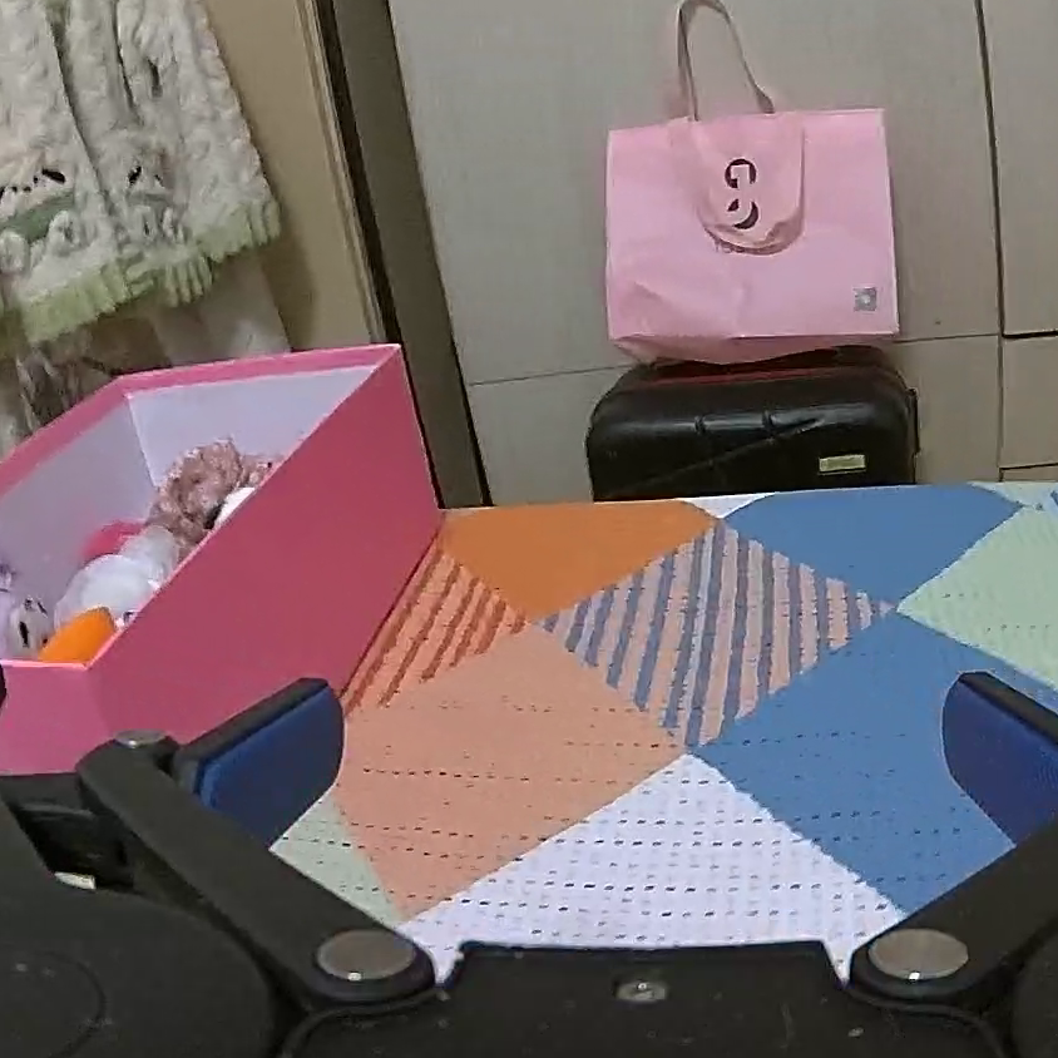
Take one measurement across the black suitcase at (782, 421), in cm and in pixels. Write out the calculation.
True size: about 35.4 cm
Edges: (588, 433), (916, 414)
Apparent size = sqrt((916 - 588)^2 + (433 - 414)^2) = 329 px
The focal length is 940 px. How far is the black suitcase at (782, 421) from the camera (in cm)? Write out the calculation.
Depth = focal length * true size / apparent size = 940 * 35.4 / 329 = 101.1 cm
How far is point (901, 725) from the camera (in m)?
0.334
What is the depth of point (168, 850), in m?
0.066
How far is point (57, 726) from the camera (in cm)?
24.9
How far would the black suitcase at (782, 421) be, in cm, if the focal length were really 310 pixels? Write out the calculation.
Depth = focal length * true size / apparent size = 310 * 35.4 / 329 = 33.4 cm
